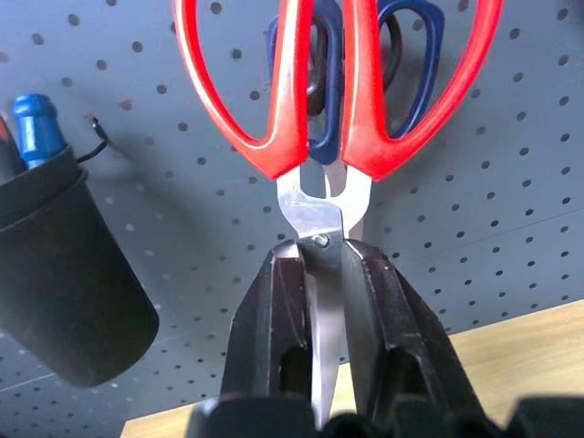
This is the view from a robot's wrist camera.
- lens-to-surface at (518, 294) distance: 30.1 cm
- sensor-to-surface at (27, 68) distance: 19.5 cm
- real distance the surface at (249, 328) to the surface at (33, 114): 15.7 cm
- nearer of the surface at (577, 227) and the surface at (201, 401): the surface at (577, 227)
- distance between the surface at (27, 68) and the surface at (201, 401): 31.3 cm
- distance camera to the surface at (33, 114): 16.1 cm
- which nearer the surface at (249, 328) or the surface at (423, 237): the surface at (249, 328)
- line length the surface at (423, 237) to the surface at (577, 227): 11.6 cm
